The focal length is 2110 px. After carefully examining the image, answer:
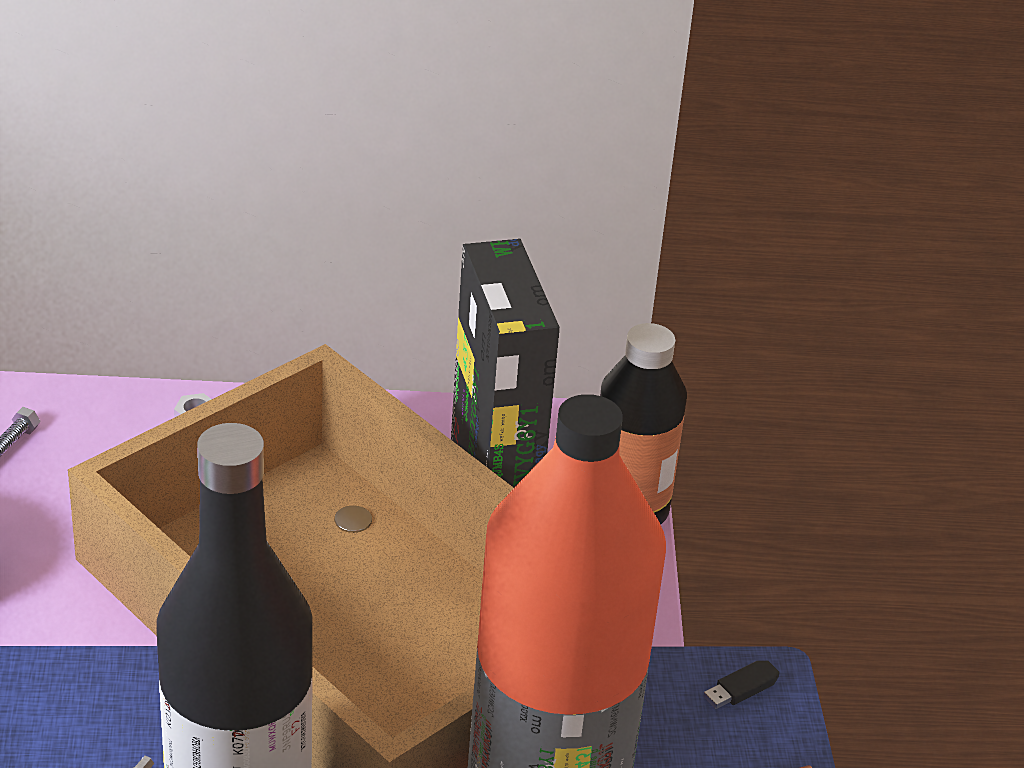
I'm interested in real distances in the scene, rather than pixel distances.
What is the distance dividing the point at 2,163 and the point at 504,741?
2.363 ft

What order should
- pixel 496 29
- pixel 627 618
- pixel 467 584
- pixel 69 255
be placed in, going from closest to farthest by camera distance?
pixel 627 618, pixel 467 584, pixel 496 29, pixel 69 255

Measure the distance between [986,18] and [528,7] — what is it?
2.203 meters

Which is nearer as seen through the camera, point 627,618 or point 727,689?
point 627,618

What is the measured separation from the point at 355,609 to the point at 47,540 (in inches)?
8.05

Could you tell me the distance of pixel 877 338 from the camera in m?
2.813

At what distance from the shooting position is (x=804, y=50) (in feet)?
11.166

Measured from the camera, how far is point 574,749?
1059mm

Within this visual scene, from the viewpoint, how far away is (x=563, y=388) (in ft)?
5.626

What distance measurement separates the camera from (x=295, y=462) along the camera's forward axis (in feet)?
4.609

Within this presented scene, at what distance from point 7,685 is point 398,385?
544mm

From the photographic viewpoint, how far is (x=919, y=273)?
9.636ft

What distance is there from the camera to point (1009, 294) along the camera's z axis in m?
2.912

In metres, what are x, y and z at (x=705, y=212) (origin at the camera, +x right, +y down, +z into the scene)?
(0.277, -0.245, 3.021)

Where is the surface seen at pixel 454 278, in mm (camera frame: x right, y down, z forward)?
(-45, -82, 1645)

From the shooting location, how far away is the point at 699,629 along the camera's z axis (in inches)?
93.22

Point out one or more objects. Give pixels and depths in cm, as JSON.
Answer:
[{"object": "bottle", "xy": [234, 628], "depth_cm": 99.7}, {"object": "coin", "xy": [353, 519], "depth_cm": 136.2}]

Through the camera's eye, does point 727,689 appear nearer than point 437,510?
Yes
